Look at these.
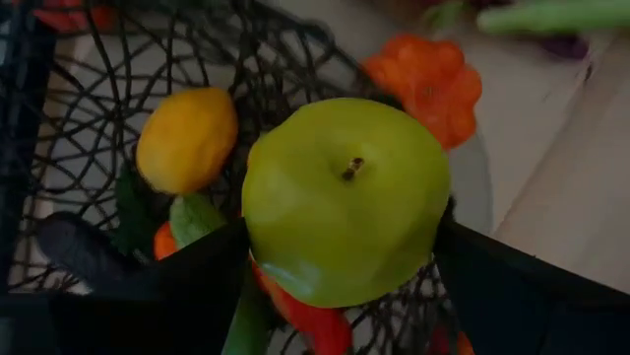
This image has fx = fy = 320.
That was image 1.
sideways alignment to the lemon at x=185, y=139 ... Left 9.3 cm.
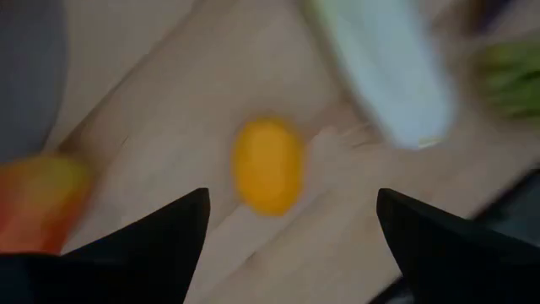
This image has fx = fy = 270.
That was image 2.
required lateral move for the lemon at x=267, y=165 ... Left.
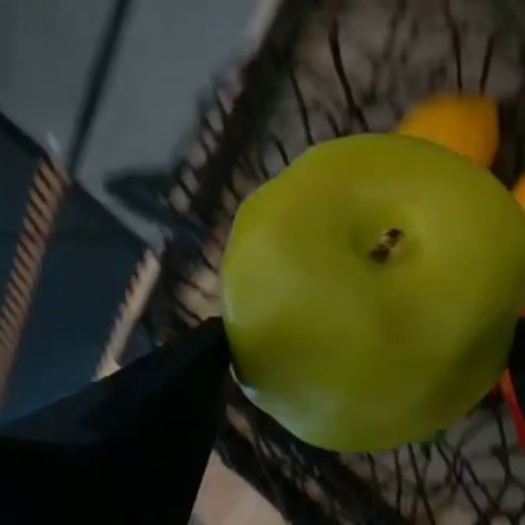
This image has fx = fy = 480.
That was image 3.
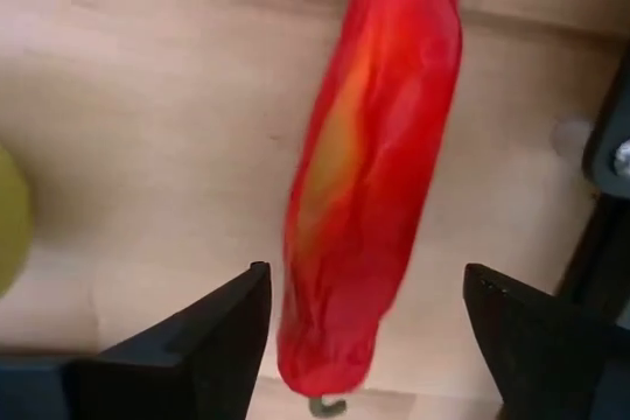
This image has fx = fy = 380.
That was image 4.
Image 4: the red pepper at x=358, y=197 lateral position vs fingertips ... Left 0.5 cm.
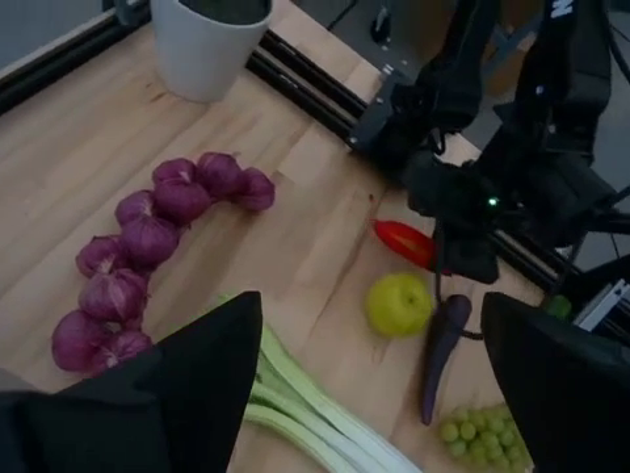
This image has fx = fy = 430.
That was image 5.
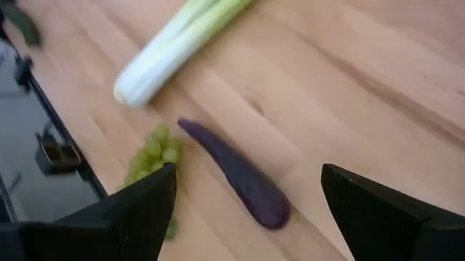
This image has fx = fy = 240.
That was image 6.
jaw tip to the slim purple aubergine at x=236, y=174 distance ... 13.1 cm.
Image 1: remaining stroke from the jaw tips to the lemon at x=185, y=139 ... 10.0 cm.
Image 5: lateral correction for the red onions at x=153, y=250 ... Left.
